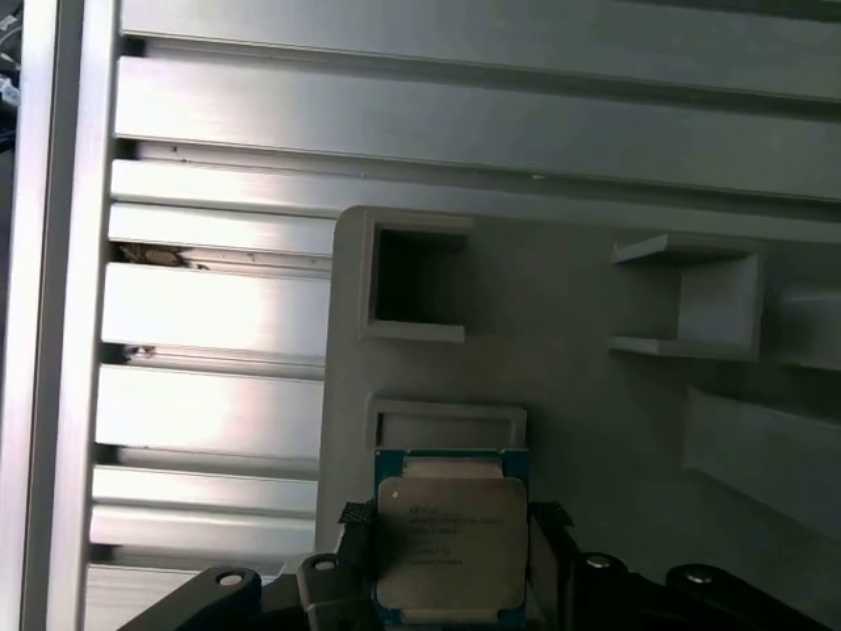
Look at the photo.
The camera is 0.204 meters above the table.
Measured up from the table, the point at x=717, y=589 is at 0.110 meters.
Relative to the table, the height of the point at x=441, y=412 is 0.019 meters.
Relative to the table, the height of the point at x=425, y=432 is 0.018 meters.
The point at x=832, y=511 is 0.075 meters above the table.
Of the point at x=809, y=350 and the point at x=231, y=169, the point at x=809, y=350 is higher.
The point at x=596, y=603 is 0.109 meters above the table.
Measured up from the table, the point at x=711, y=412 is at 0.020 meters.
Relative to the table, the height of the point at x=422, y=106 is 0.000 meters.
